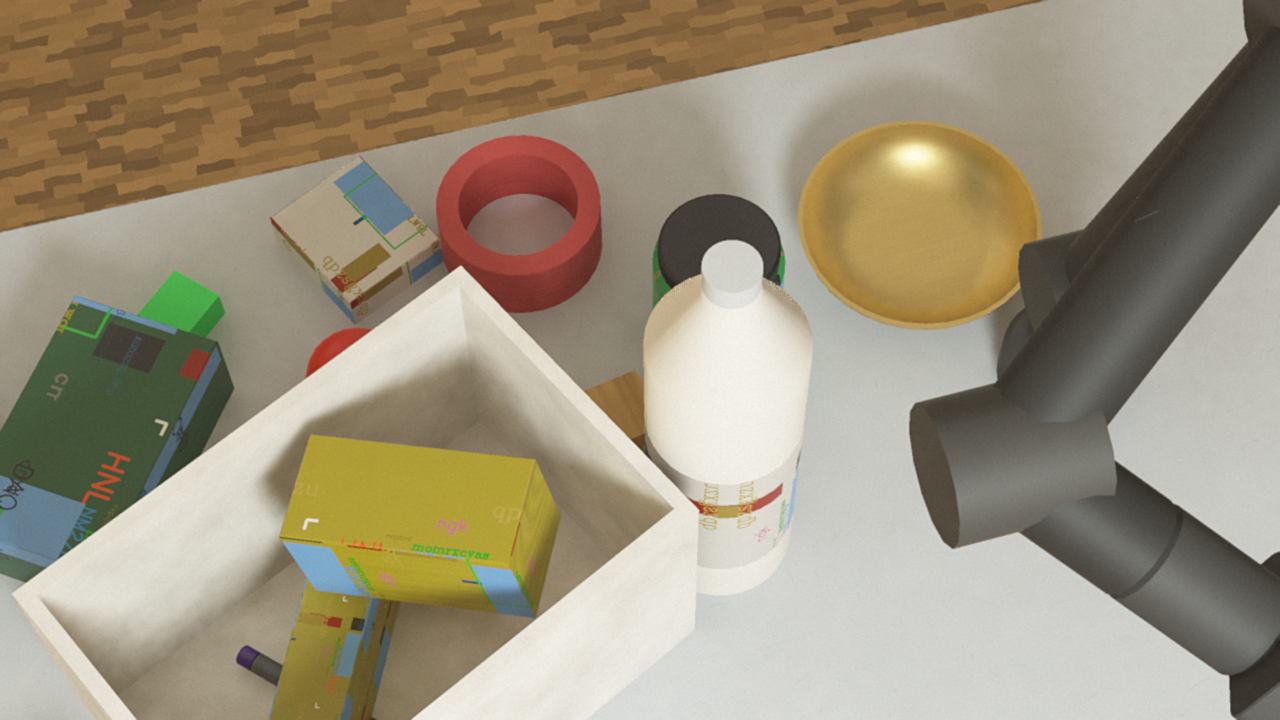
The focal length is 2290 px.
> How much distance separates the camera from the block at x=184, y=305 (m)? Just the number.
1.44
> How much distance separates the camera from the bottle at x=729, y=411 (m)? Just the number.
1.16
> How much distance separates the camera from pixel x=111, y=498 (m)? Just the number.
1.33
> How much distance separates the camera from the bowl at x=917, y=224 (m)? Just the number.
1.49
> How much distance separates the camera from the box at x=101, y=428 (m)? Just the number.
1.35
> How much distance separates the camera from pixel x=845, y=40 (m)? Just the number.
2.60
